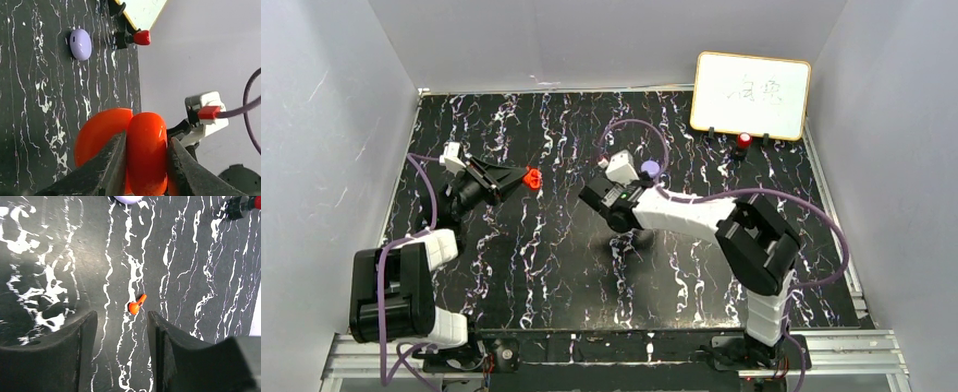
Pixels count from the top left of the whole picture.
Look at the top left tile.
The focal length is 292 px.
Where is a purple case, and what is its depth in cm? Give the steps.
Location: (79, 44)
Opposite edges: (80, 29), (80, 60)
Apparent size = 60 - 29 = 31 px
Real size: about 4.7 cm
Distance = focal length * real size / apparent size = 292 * 4.7 / 31 = 44.3 cm
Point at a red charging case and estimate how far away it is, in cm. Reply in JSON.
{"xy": [146, 153], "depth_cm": 13.5}
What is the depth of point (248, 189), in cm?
27.0
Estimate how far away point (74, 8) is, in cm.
46.9
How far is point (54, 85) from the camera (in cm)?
39.2
